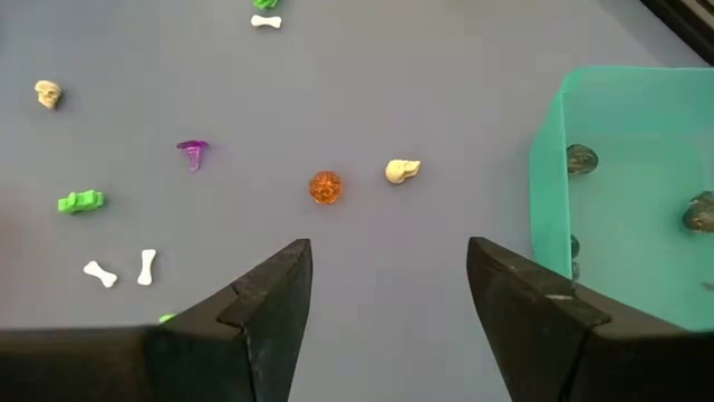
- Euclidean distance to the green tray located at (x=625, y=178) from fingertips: 21.8 cm
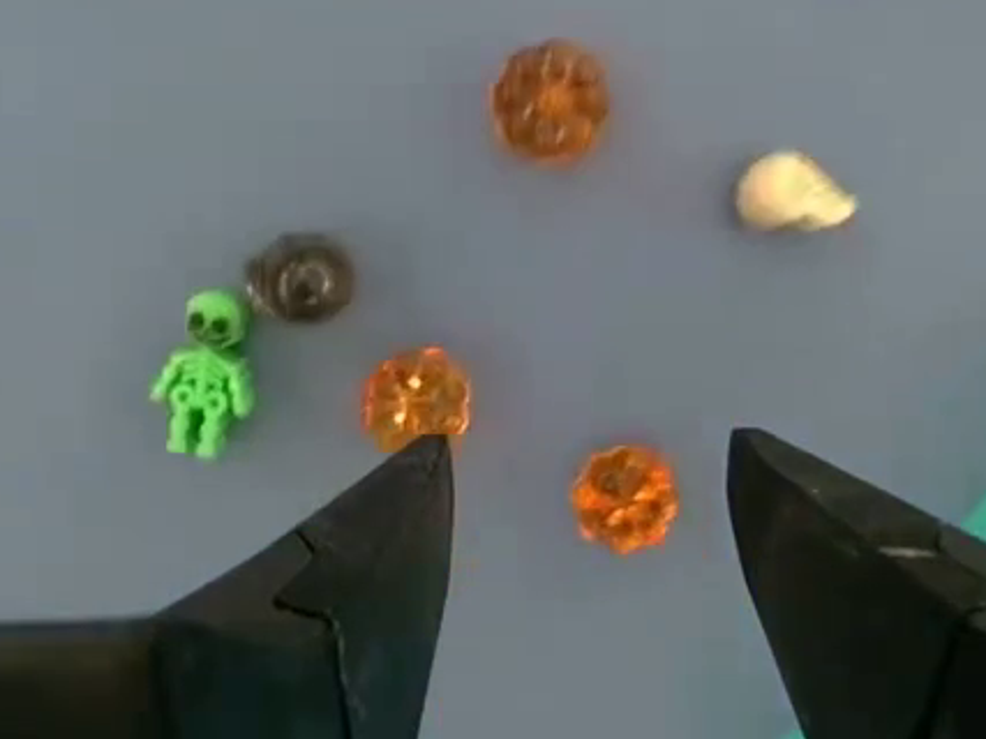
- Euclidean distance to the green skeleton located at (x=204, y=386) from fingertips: 8.4 cm
